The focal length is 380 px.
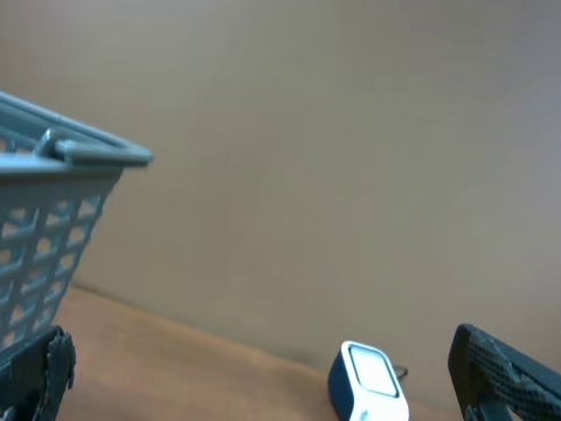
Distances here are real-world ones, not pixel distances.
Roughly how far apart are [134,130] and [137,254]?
0.206 meters

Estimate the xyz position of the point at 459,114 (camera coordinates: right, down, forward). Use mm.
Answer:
(301, -162, 650)

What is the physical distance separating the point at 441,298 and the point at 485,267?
98 mm

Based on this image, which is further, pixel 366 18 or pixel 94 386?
pixel 366 18

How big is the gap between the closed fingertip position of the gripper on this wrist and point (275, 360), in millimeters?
600

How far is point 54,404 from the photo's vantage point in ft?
0.282

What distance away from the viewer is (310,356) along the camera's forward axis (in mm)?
689

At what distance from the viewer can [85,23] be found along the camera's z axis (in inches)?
22.09

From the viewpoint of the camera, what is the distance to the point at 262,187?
634 millimetres

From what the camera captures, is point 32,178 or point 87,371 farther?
point 87,371

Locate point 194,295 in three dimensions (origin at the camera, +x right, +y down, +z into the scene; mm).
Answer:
(-150, 147, 650)

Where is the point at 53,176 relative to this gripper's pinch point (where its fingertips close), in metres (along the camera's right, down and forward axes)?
(-0.098, -0.050, 0.072)

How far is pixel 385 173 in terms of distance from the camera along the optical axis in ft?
2.141

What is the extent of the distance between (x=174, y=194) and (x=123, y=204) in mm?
86

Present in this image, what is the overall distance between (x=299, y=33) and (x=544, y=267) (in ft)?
1.971

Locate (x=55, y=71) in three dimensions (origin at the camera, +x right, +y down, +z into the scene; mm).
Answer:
(-350, -215, 568)

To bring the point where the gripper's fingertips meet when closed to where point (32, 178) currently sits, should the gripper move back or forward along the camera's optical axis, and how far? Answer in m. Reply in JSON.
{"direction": "forward", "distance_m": 0.057}

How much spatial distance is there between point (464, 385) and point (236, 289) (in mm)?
587

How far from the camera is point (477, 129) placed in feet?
2.157

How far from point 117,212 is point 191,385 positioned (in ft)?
0.982

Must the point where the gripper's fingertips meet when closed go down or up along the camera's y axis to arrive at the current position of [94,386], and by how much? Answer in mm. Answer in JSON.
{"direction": "down", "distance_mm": 170}

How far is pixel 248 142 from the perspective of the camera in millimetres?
619

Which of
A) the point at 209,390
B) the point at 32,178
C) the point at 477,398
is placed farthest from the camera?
the point at 209,390

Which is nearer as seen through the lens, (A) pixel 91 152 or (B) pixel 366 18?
(A) pixel 91 152

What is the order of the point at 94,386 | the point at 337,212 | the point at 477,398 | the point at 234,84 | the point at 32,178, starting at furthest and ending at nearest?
the point at 337,212, the point at 234,84, the point at 94,386, the point at 32,178, the point at 477,398

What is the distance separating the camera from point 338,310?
0.683 m

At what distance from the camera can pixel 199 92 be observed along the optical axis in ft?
1.962
